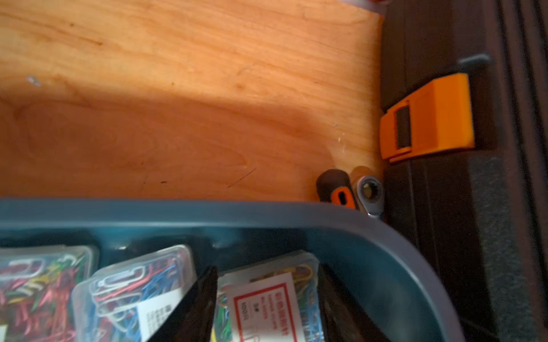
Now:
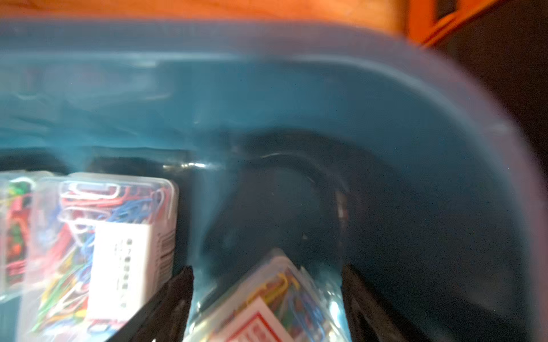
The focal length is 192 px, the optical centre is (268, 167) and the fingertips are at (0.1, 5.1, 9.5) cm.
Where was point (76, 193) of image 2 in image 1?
[106, 287]
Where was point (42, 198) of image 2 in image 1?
[79, 302]
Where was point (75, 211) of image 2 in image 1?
[109, 304]
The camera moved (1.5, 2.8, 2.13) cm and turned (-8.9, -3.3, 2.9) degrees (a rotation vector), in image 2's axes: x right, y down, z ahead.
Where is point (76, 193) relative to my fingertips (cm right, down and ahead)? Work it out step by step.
In image 1: (106, 287)
Lens distortion: small
With the camera's turn undone = (106, 287) rotated by (8.9, 3.3, -2.9) degrees = (140, 252)
Parallax in x = 140 - 76 = 64 px
Pixels from centre = 140 - 268 = -128 px
Depth = (focal length * move right - pixels from centre * move ahead) / parallax = (192 * 1.5 - (-128) * 2.13) / 64 = (288 - (-272.64)) / 64 = 560.64 / 64 = 8.8 cm
Right of the camera = (x - centre x) * depth / focal length = (76 - 268) * 8.8 / 192 = -8.8 cm
Down from the camera = (y - centre y) * depth / focal length = (193 - 167) * 8.8 / 192 = 1.2 cm
Offset = (right, down, depth) - fingertips = (-8.8, 1.2, 8.8) - (0.1, 5.1, 9.5) = (-8.9, -3.9, -0.7) cm
Between the fingers? no
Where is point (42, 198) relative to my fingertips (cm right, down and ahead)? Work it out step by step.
In image 1: (79, 302)
Lens distortion: small
With the camera's turn undone = (79, 302) rotated by (8.9, 3.3, -2.9) degrees = (120, 264)
Parallax in x = 120 - 42 = 78 px
Pixels from centre = 120 - 268 = -148 px
Depth = (focal length * move right - pixels from centre * move ahead) / parallax = (192 * 1.5 - (-148) * 2.13) / 78 = (288 - (-315.24)) / 78 = 603.24 / 78 = 7.7 cm
Right of the camera = (x - centre x) * depth / focal length = (42 - 268) * 7.7 / 192 = -9.1 cm
Down from the camera = (y - centre y) * depth / focal length = (198 - 167) * 7.7 / 192 = 1.2 cm
Offset = (right, down, depth) - fingertips = (-9.1, 1.2, 7.7) - (0.1, 5.1, 9.5) = (-9.2, -3.9, -1.8) cm
Between the fingers? no
